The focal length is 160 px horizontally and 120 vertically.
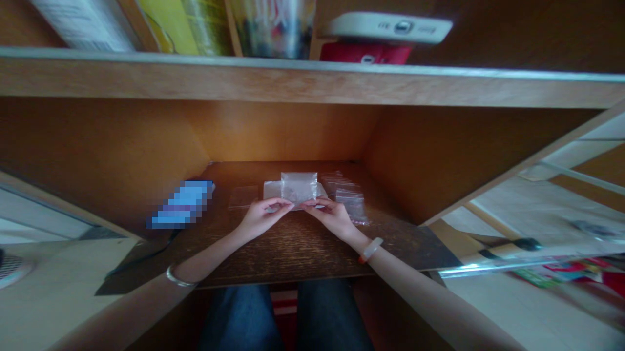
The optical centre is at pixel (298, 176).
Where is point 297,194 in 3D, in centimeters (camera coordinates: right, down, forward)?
(-0.2, 6.6, 42.7)

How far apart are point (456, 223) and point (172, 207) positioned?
0.748m

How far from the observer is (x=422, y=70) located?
10.9 cm

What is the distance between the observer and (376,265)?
0.815ft

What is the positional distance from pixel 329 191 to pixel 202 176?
1.330 feet

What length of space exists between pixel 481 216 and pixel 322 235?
17.05 inches

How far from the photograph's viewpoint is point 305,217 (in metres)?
0.359

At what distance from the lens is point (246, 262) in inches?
10.96

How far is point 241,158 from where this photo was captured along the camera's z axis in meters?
0.572

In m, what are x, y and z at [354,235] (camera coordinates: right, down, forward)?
(0.097, 0.136, 0.268)

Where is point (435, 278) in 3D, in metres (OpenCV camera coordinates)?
(0.247, 0.244, 0.281)

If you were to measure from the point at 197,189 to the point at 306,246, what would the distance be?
303 millimetres

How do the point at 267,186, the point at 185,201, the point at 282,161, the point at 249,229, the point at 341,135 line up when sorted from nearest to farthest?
the point at 249,229, the point at 185,201, the point at 267,186, the point at 341,135, the point at 282,161

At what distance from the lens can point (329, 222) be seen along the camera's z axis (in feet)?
0.914

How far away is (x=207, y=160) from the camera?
54.0 centimetres

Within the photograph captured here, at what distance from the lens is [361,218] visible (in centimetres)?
36.2

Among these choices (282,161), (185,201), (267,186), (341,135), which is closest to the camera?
(185,201)

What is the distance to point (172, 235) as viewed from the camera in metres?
0.302

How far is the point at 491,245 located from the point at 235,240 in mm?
629

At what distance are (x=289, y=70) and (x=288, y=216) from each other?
340 millimetres

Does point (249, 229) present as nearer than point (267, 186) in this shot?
Yes

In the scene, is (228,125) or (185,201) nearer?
(185,201)
